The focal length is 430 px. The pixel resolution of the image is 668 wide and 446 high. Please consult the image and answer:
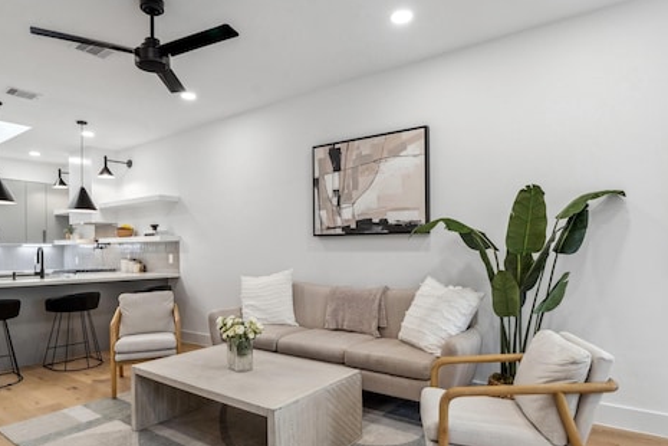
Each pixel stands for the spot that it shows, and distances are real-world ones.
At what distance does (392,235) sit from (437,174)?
0.66m

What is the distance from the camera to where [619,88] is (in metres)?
3.11

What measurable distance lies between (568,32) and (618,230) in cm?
147

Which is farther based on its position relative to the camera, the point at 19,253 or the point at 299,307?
the point at 19,253

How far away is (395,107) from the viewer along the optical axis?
4060 millimetres

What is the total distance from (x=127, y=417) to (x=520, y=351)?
2.98m

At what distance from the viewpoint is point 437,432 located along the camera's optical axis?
196cm

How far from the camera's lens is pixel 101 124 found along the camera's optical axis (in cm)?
543

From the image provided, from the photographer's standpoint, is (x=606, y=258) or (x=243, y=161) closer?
(x=606, y=258)

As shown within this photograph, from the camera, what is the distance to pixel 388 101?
4106mm

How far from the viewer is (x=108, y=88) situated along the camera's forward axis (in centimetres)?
429

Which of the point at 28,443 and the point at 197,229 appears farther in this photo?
the point at 197,229

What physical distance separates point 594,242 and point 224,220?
386 cm

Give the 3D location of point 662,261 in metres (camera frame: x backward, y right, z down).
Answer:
(-2.90, 2.13, 0.26)

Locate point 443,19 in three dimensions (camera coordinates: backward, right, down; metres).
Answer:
(-3.27, 0.78, -1.45)

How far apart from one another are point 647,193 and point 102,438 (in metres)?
3.95

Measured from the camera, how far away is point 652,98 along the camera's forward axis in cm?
300

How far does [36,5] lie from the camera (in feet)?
9.48

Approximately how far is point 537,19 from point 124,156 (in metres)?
5.85

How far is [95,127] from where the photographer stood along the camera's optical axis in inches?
219

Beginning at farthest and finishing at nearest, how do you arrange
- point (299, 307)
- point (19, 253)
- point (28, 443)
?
point (19, 253)
point (299, 307)
point (28, 443)

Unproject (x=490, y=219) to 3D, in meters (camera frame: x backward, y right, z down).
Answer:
(-3.53, 1.25, -0.02)

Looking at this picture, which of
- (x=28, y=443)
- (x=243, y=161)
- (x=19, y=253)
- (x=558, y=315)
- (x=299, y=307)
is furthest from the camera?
(x=19, y=253)
